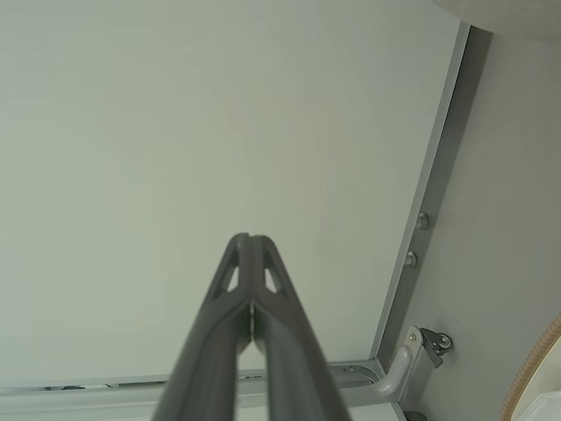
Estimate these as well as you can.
> please estimate depth for the spot at (x=478, y=95)
Measure in inches. Number only.
28
> From where this photo was taken, how far away is the spot at (x=134, y=419)? Measure in inches. Number only.
29
> Does the camera see the spot at (x=486, y=48) from a shorter distance than the spot at (x=218, y=69)? (yes/no)
no
> I want to know how far the spot at (x=174, y=76) is from the spot at (x=218, y=69). Measure in inches. Number only.
3
> Give me the range from the camera to the spot at (x=340, y=82). Measure in inches. Number only.
25
> Which of the spot at (x=174, y=76) or the spot at (x=417, y=366) is the shorter distance from the camera?
spot at (x=174, y=76)
